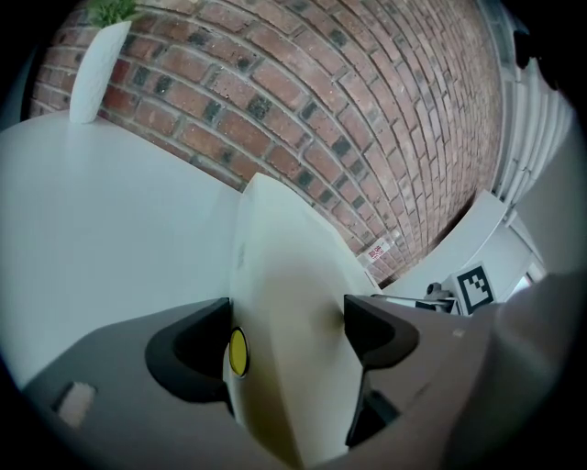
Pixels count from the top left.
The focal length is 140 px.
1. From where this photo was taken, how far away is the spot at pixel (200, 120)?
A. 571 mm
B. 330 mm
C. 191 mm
C.
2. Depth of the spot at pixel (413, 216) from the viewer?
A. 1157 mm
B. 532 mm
B.
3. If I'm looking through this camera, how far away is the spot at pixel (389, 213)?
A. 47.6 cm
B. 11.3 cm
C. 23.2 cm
A.
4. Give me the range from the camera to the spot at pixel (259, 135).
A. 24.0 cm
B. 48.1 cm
A.
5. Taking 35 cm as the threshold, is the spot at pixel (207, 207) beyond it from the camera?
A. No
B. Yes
A.
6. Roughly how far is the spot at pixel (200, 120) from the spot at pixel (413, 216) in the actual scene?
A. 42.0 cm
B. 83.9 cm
B.
